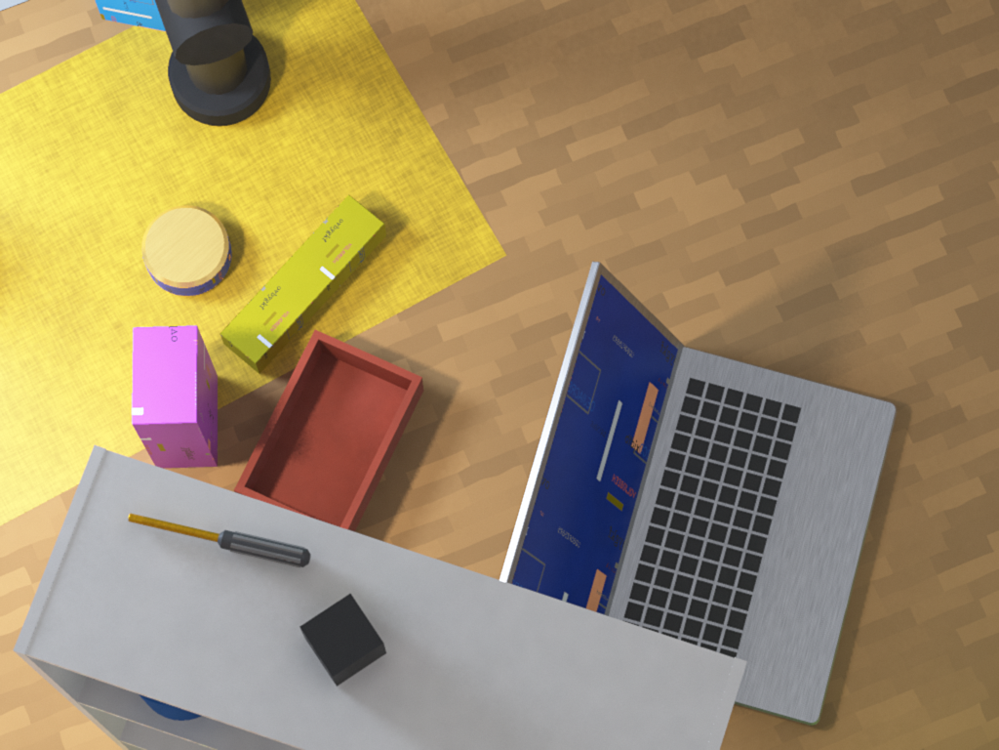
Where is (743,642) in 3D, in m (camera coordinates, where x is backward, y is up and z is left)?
(-2.332, -0.250, -0.229)

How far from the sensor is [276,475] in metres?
2.387

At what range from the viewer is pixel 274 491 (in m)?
2.383

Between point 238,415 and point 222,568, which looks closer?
point 222,568

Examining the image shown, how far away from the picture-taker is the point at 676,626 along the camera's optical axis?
7.661ft

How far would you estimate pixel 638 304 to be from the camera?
2.324 meters

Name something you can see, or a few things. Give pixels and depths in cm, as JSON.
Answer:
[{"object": "screwdriver", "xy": [237, 542], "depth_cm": 169.7}, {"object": "tray", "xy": [332, 433], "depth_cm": 239.8}]

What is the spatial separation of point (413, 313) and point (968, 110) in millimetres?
594

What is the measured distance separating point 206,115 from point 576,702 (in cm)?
97.9

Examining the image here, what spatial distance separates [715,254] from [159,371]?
1.873 ft

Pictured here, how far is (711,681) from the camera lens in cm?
168.3

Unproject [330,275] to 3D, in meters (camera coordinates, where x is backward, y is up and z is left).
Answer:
(-2.407, 0.096, 0.164)

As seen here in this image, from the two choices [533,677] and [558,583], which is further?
[558,583]

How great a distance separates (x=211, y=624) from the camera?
5.562ft

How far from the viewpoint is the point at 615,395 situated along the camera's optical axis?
2.303 m

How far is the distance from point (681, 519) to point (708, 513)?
27 mm

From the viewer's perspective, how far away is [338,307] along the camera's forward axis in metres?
2.437

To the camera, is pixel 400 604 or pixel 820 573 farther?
pixel 820 573
